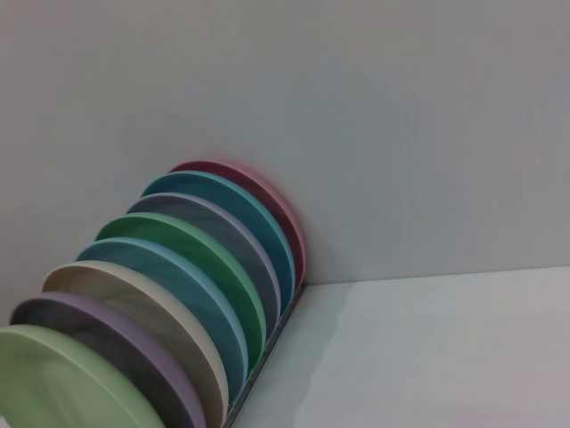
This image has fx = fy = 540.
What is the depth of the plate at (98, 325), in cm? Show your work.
Actual span ≈ 14.6 cm
Opposite edges: (35, 298), (201, 407)
Span in pixels = √((201 - 35)² + (407 - 298)²) = 199 px
Depth = focal length × actual span / span in pixels = 540 × 14.6 / 199 = 39.6 cm
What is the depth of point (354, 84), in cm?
44.5
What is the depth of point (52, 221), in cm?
76.6
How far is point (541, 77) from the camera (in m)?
0.385
